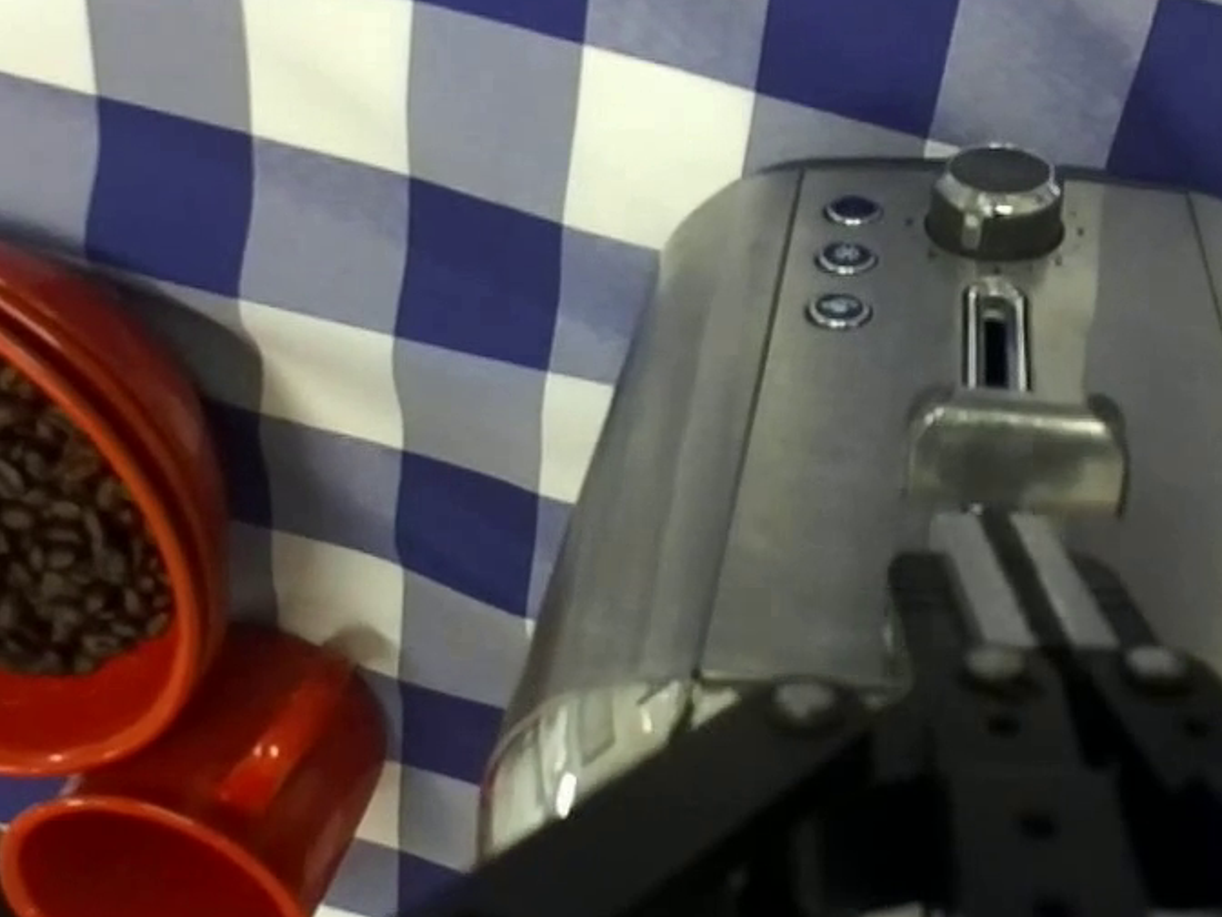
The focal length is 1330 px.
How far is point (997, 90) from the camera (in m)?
0.293
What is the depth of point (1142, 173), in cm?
29.7
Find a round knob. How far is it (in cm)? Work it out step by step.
Position in the image: (997, 202)
Opposite edges: (934, 198), (1061, 206)
Span in pixels = sqrt((1061 - 934)^2 + (206 - 198)^2) = 127 px
True span ≈ 2.4 cm
Distance = focal length * true span / span in pixels = 1330 * 2.4 / 127 = 25.1 cm
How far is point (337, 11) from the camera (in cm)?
31.0
